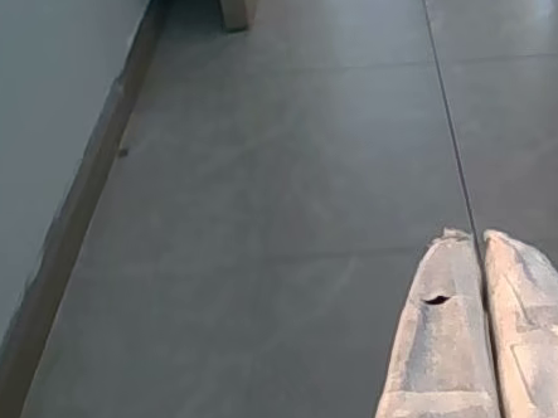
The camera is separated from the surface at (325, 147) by 58.7 in.
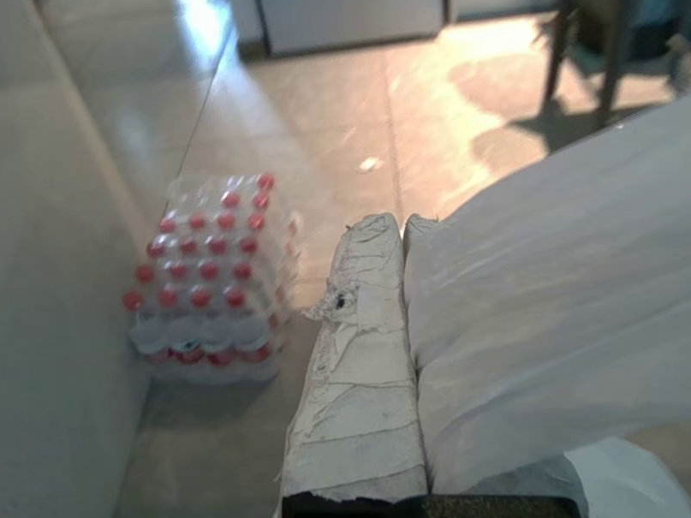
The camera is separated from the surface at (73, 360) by 32.9 in.
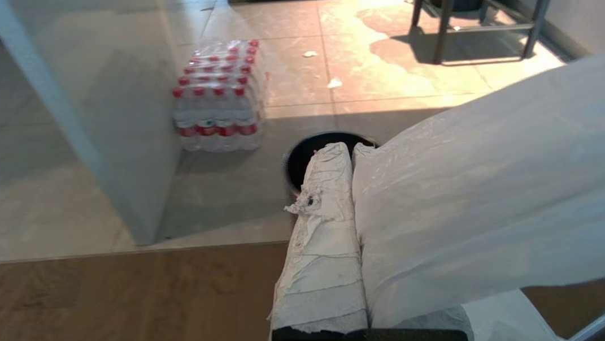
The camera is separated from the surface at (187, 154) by 47.6 in.
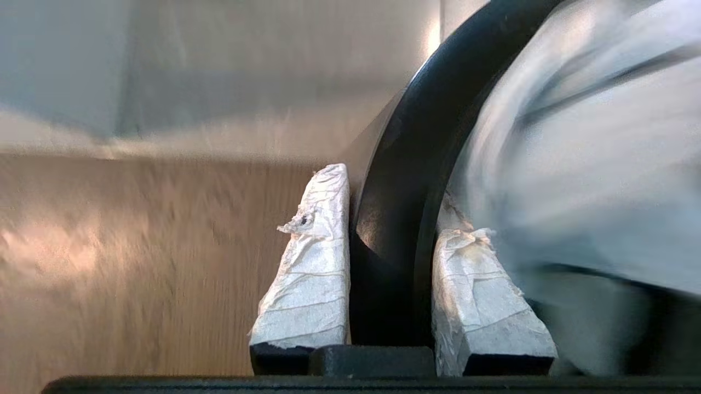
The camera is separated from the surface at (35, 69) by 16.8 in.
